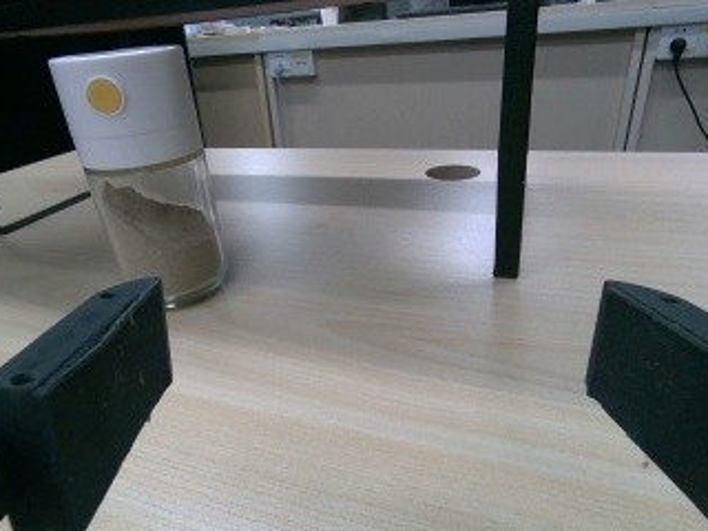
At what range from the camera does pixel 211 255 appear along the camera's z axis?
1.126ft

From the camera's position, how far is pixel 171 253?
320mm

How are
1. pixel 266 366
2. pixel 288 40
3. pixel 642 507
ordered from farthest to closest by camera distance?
pixel 288 40, pixel 266 366, pixel 642 507

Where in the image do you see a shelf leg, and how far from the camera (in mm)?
(514, 138), 307 mm

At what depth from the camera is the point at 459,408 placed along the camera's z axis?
240 mm

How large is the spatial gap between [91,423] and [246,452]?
16.7 centimetres

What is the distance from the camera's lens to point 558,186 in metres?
0.528

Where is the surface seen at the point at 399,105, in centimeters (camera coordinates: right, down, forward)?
(13.4, -48.3, 145.5)

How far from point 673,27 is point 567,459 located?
133.6cm

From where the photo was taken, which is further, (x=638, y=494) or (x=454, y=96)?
(x=454, y=96)

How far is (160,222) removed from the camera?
1.016 ft

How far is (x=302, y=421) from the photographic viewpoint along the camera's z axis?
23.6 centimetres

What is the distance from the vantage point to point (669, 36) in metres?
1.180

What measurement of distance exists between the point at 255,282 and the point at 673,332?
32.0 centimetres

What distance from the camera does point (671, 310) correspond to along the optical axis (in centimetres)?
8.1

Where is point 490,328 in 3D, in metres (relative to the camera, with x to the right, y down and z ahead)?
(0.083, 0.039, 0.300)

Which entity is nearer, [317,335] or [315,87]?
[317,335]

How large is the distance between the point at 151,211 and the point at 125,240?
0.095 ft
